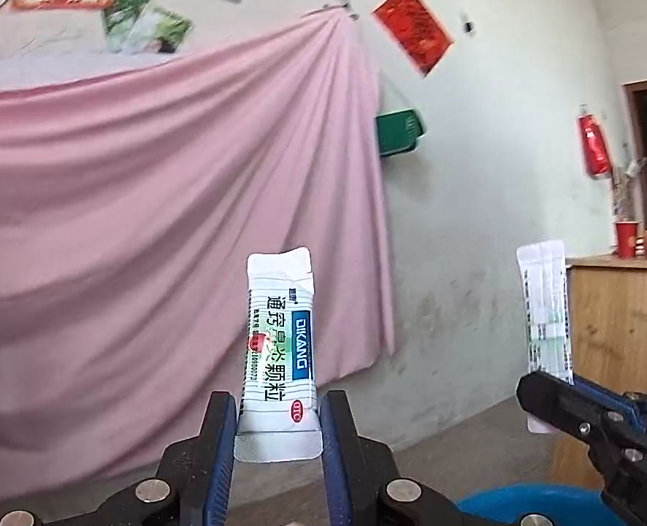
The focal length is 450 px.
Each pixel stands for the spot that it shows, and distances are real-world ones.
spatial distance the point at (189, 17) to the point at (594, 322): 1.24 meters
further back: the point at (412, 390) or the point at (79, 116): The point at (412, 390)
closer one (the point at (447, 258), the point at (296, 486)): The point at (296, 486)
